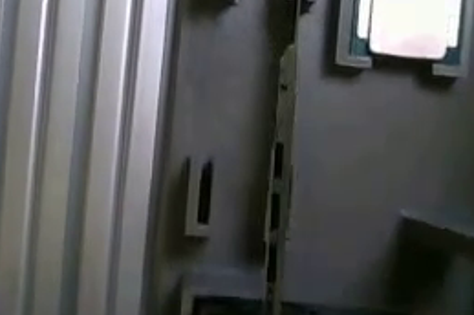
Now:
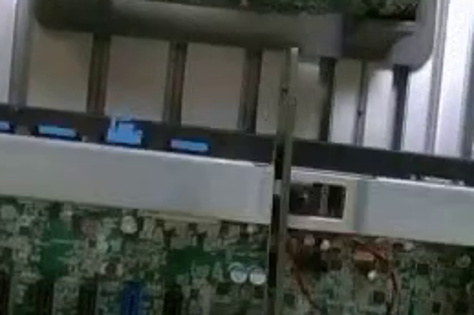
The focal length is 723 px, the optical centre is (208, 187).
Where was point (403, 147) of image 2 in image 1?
out of view
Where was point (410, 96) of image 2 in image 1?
out of view
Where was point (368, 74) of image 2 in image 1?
out of view
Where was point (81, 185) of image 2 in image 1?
out of view
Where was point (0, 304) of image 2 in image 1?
out of view
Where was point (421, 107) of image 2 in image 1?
out of view
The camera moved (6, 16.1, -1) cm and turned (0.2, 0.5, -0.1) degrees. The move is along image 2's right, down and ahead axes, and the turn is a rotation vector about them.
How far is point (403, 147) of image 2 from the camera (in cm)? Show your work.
Same point in image 1: out of view, so can't triangulate
Depth ~ 38.9 cm
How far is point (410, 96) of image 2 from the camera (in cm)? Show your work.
Same point in image 1: out of view, so can't triangulate
Depth ~ 38.8 cm
